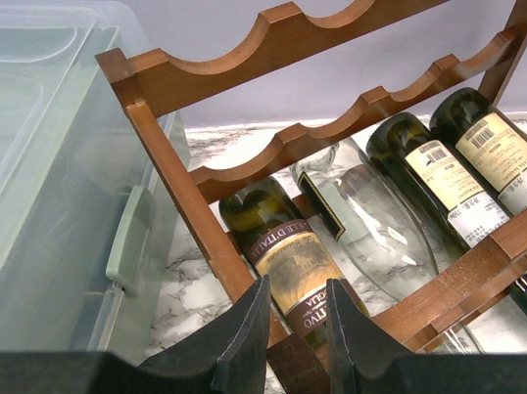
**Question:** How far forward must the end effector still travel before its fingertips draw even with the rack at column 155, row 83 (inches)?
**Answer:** 6 inches.

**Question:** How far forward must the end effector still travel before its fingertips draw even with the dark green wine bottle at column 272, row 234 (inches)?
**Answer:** 6 inches.

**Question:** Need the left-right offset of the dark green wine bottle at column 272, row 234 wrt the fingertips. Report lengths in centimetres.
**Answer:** Close to 4 centimetres to the left.

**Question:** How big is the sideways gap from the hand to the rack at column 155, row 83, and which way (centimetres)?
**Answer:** Best guess: 9 centimetres to the left.

